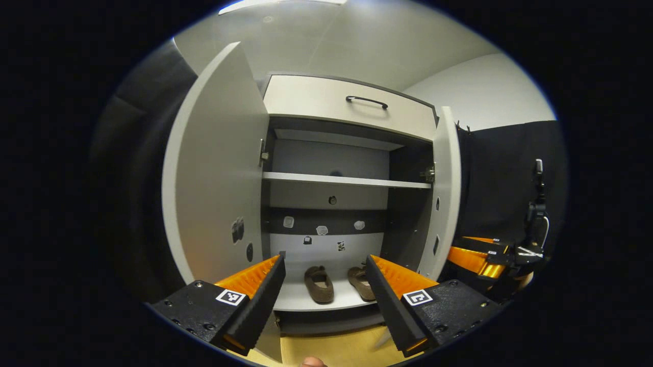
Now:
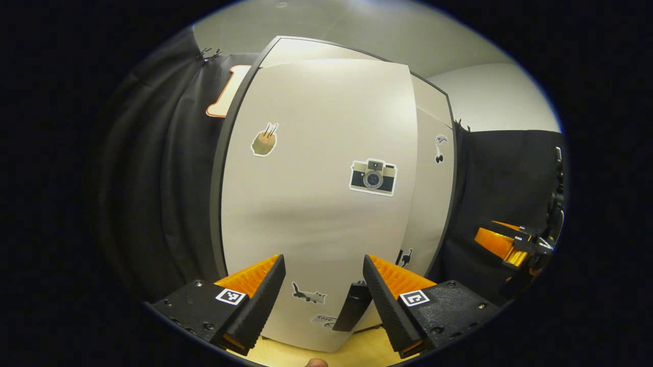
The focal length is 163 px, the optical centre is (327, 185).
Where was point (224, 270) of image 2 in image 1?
hidden
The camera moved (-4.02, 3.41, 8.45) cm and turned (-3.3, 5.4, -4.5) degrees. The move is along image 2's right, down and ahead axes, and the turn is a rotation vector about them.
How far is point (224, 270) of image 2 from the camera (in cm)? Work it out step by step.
Same point in image 1: hidden, so can't triangulate
Depth ≈ 20.2 cm
